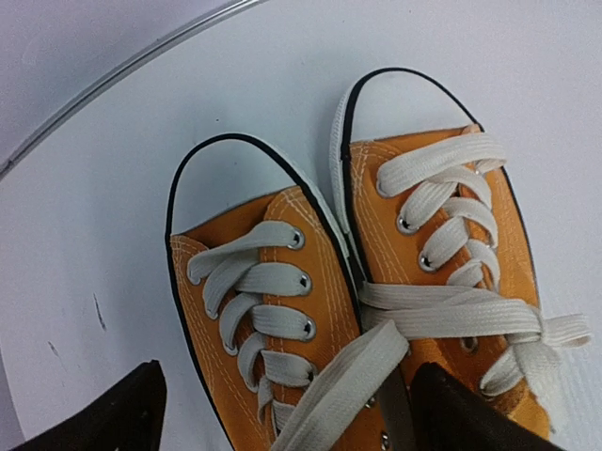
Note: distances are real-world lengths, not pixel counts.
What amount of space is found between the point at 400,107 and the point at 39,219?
0.30m

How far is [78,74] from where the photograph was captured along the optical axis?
0.26 m

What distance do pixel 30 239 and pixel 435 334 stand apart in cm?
30.4

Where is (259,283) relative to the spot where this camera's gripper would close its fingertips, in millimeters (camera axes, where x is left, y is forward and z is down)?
(12, 18, -29)

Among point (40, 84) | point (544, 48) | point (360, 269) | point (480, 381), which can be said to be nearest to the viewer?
point (480, 381)

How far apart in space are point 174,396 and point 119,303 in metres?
0.07

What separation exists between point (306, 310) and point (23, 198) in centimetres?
29.8

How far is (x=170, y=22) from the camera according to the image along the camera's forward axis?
0.26 metres

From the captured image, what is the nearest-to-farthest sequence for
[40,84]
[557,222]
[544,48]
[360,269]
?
[360,269], [557,222], [544,48], [40,84]

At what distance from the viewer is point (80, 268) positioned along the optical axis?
0.20 metres

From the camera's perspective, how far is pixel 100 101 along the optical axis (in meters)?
0.24

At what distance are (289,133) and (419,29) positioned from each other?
0.13 meters

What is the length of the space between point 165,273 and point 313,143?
0.12 meters

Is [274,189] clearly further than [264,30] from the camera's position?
No

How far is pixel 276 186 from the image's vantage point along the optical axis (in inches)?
7.03

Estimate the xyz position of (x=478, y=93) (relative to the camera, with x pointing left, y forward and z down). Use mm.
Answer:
(-118, 169, -80)

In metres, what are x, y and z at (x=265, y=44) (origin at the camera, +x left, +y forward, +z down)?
(0.020, 0.211, -0.129)

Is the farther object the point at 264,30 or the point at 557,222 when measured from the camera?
the point at 264,30

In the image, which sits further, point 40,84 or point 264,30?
point 40,84

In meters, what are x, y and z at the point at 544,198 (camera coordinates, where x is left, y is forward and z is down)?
(-0.145, 0.145, -0.012)

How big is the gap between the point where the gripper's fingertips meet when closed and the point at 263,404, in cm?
2.1

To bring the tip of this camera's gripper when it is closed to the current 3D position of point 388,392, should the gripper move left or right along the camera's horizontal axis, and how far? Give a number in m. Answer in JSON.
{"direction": "right", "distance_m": 0.030}

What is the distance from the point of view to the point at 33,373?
0.18 meters

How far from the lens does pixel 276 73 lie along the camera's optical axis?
201mm

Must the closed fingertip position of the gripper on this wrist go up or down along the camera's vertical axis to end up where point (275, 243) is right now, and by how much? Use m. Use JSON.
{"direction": "up", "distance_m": 0.043}

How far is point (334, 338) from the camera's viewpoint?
10.2cm

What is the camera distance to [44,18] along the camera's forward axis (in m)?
0.19
